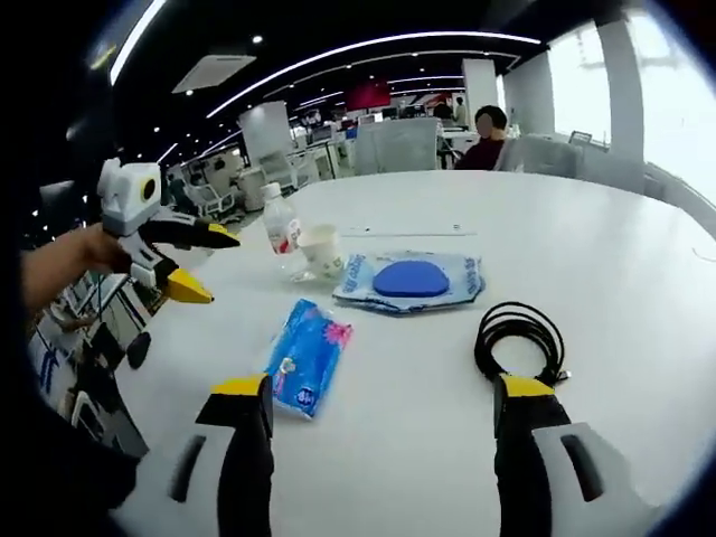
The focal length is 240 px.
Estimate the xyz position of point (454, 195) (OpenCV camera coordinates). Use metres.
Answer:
(0.241, -0.242, 0.680)

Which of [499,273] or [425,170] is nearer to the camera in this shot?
[499,273]

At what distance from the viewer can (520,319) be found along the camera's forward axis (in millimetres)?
261

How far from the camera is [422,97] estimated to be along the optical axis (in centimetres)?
478.4

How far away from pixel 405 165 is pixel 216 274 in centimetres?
97.1

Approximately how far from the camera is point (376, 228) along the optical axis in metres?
0.558

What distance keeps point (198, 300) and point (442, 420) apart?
0.844 feet

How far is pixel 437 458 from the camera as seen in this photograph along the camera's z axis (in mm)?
163

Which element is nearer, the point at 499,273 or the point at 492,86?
the point at 499,273

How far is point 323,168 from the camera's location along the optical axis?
3.737 meters

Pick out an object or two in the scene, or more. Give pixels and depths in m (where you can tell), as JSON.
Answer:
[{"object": "tissue pack", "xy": [304, 355], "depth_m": 0.258}, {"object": "cable", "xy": [517, 337]}, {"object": "thin flat strip", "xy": [410, 232], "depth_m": 0.517}, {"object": "pouch", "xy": [411, 280], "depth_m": 0.357}]

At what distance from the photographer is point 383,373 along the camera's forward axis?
0.253 m

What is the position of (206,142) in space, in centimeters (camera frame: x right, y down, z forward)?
(-420.3, -323.2, 406.1)

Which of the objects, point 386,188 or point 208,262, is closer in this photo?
point 208,262

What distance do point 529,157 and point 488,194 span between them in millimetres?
976

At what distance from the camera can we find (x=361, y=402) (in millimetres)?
226

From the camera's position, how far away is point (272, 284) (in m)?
0.438

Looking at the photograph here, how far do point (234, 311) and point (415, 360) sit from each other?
34.0 cm
